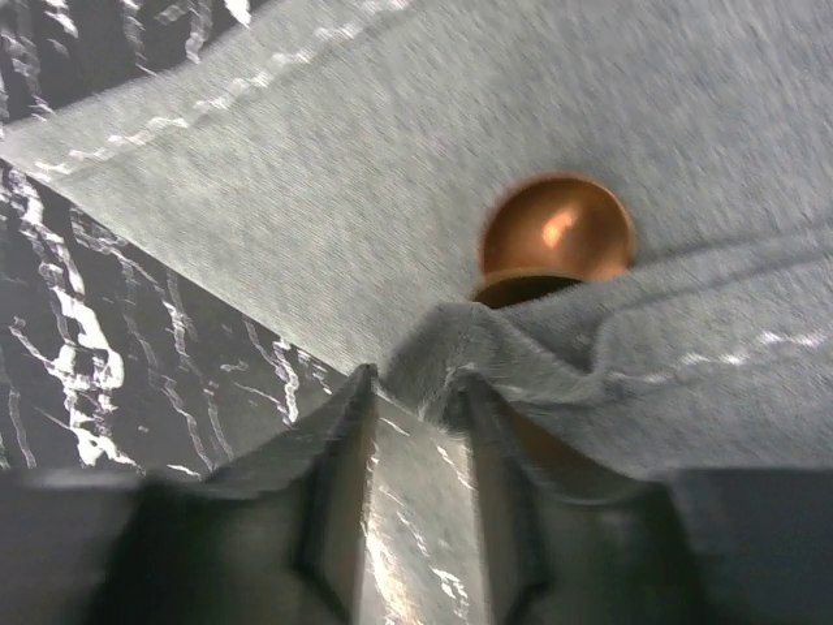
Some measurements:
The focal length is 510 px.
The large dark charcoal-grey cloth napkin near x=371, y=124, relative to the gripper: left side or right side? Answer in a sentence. Relative to the gripper, the large dark charcoal-grey cloth napkin near x=371, y=124 is on the left.
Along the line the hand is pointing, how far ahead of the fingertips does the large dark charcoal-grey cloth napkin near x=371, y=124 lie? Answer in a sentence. Only counting the approach direction, the large dark charcoal-grey cloth napkin near x=371, y=124 is forward of the fingertip plane by 4.1 in.
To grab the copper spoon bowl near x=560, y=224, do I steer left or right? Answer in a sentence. The copper spoon bowl near x=560, y=224 is positioned to the gripper's right.
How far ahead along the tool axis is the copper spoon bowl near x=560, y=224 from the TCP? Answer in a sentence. The approach depth from the fingertips to the copper spoon bowl near x=560, y=224 is about 1.7 in.
